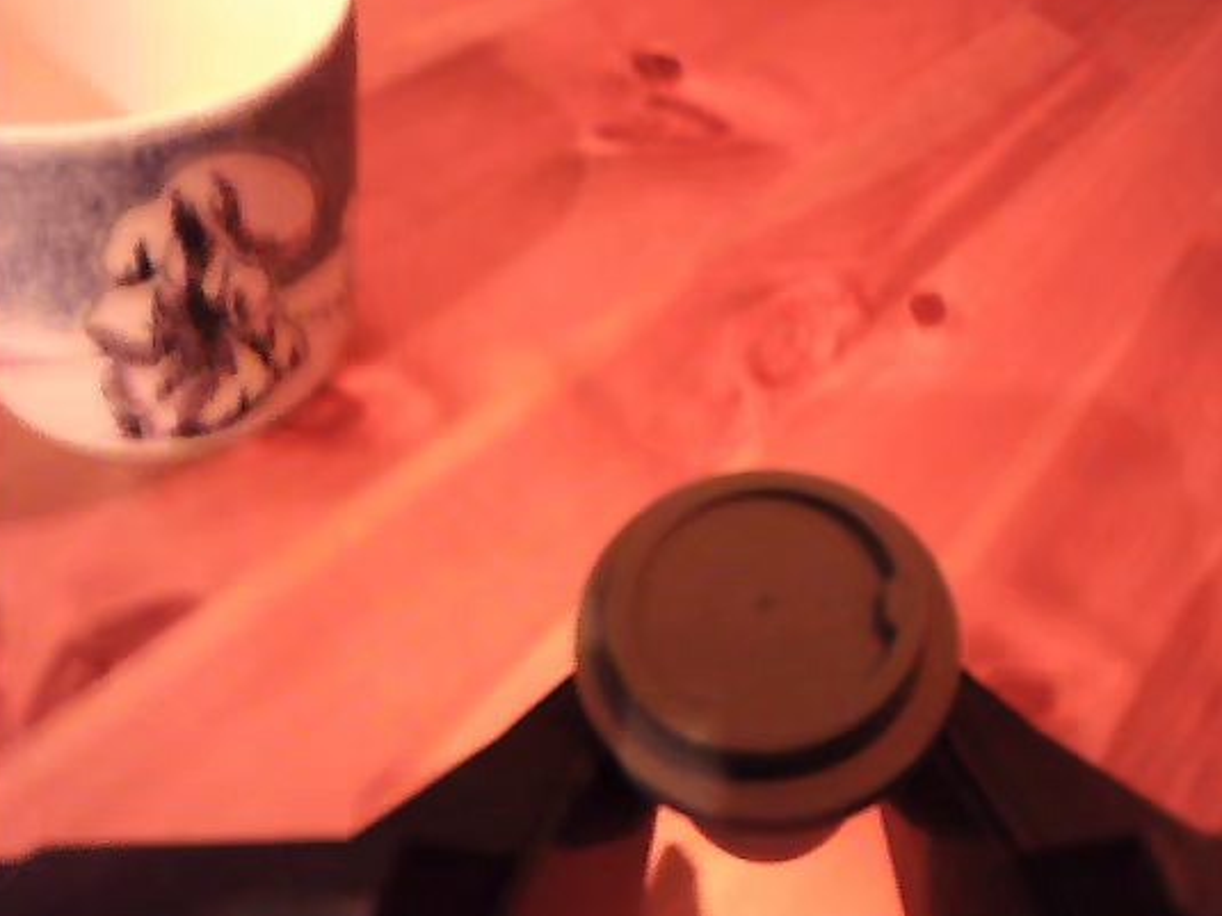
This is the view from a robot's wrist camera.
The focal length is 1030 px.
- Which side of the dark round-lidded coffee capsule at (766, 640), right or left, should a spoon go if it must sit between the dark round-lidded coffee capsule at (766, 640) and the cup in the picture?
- left
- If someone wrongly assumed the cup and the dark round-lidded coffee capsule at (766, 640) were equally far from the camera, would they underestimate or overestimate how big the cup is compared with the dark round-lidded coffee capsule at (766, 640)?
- underestimate
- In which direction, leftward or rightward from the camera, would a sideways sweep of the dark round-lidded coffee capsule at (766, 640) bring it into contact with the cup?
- leftward
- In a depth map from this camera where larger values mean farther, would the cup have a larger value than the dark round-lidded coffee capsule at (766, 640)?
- yes
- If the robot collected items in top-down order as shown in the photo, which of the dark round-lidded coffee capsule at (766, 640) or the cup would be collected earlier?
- the cup
